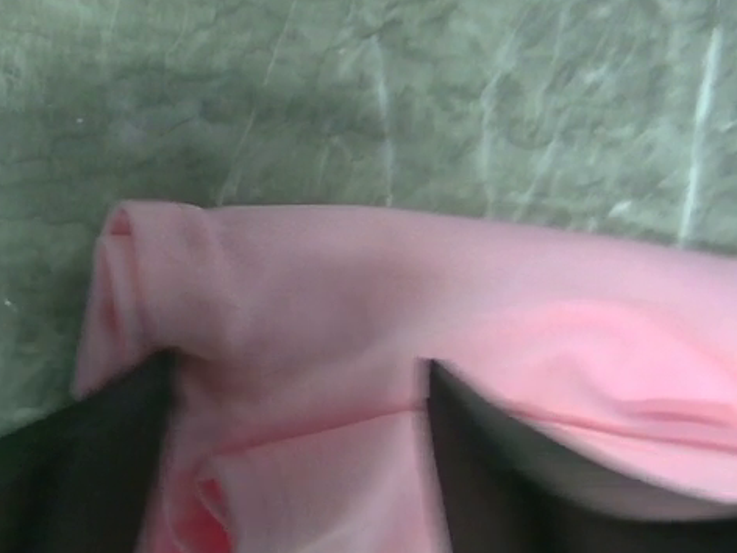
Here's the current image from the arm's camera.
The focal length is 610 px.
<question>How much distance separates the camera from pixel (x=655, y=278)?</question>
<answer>Around 207 mm</answer>
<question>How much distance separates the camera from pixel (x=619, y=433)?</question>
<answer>Around 205 mm</answer>
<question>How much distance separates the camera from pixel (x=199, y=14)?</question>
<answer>Around 139 mm</answer>
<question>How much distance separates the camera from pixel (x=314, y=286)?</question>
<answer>Around 150 mm</answer>
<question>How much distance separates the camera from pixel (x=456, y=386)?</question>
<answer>Around 122 mm</answer>
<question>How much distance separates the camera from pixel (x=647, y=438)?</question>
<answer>Around 211 mm</answer>
